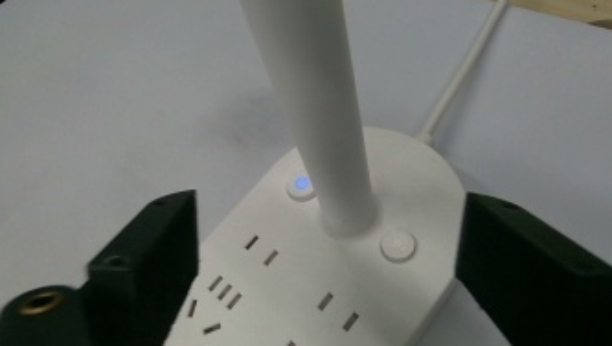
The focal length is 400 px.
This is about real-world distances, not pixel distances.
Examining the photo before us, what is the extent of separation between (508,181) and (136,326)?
0.190 m

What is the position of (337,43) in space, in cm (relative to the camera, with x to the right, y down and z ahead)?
(0.7, -3.1, 9.6)

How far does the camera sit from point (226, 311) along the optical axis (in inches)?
6.54

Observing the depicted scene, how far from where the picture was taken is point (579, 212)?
0.188 metres

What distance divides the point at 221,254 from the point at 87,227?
4.70 inches

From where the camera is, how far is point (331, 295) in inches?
6.35

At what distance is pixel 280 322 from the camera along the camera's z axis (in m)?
0.159

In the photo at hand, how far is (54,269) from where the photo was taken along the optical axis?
0.235 metres

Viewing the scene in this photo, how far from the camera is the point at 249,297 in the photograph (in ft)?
0.550

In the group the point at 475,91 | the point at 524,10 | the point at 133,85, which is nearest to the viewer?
the point at 475,91

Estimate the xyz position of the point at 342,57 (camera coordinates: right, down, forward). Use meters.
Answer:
(0.009, -0.028, 0.100)

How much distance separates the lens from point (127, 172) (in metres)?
0.263

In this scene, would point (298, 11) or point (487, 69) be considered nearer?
point (298, 11)

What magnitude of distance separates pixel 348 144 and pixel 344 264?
2.51 inches

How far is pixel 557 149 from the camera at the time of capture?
0.207m

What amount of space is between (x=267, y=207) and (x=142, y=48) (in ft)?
0.739

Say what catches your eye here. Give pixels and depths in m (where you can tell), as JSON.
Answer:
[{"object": "blue-lit button", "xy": [300, 184]}, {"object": "stem", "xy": [313, 83], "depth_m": 0.100}, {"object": "white button", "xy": [397, 245], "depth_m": 0.164}]

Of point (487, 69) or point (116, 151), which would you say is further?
point (116, 151)
